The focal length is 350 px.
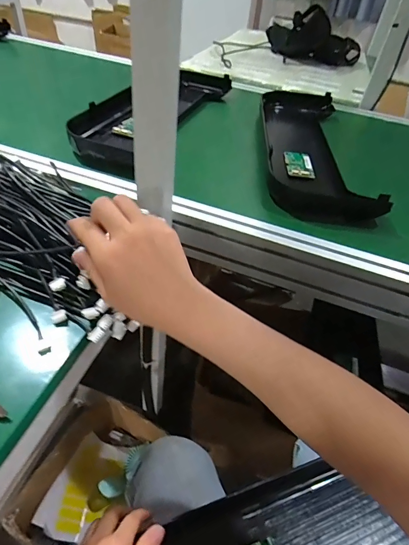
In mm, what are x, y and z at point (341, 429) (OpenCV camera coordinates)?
(104, 119, 268)

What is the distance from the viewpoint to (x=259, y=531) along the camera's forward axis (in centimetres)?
42.6

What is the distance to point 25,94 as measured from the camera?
4.408 feet

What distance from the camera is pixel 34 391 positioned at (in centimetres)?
32.7

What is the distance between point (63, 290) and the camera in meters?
0.38

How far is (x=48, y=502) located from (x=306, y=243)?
2.769ft

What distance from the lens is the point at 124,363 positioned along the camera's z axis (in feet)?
3.38

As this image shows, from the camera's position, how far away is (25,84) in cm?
132.2

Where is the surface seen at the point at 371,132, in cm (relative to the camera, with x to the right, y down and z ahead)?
(49.9, -41.9, 105.1)

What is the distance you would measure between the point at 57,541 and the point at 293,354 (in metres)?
0.87

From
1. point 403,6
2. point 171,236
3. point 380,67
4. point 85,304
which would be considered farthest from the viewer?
point 380,67

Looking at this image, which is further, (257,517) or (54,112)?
(54,112)

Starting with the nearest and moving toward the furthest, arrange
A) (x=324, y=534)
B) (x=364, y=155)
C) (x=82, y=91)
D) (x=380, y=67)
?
(x=324, y=534)
(x=380, y=67)
(x=364, y=155)
(x=82, y=91)

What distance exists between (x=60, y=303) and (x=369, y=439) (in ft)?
1.04

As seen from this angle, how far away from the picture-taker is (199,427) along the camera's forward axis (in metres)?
0.94

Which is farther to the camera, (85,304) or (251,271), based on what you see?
(251,271)

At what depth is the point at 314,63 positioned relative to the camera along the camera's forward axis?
123.5 cm

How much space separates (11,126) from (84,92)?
0.32m

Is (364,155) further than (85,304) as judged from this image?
Yes

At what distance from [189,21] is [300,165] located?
4.344 ft

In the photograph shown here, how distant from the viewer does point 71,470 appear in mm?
884

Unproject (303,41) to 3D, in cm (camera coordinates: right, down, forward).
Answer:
(33.2, -77.8, 118.6)

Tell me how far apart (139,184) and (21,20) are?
7.063 ft
